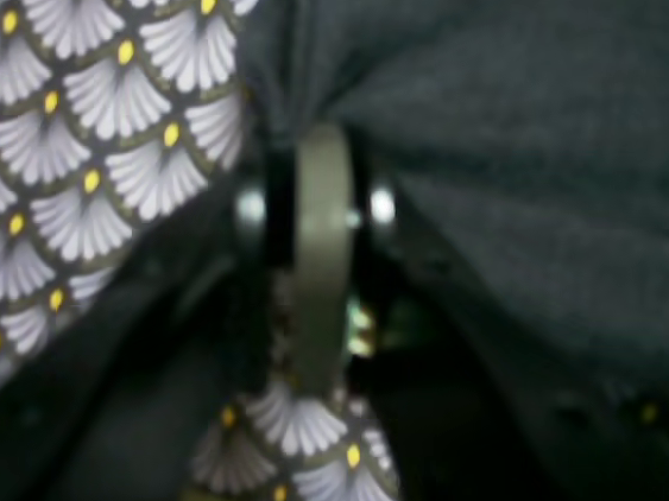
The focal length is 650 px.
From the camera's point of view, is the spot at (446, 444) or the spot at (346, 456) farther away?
The spot at (346, 456).
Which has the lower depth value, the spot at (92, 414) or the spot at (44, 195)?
The spot at (92, 414).
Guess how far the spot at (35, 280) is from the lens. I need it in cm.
~19.9cm.
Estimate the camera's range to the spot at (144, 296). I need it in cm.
~7.9cm.
